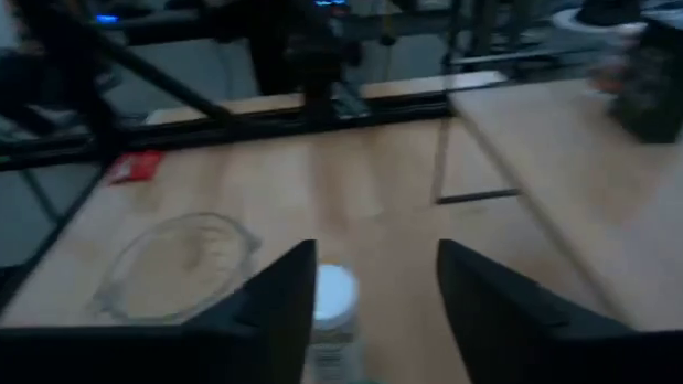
Input: Compare the depth of point (577,173) and point (414,162). Which is farther?
Output: point (414,162)
Input: Compare the depth of point (166,152) and point (399,291). Which is farther?
Output: point (166,152)
Input: Compare the depth of point (360,163) and point (234,130). Which is farther?
Output: point (234,130)
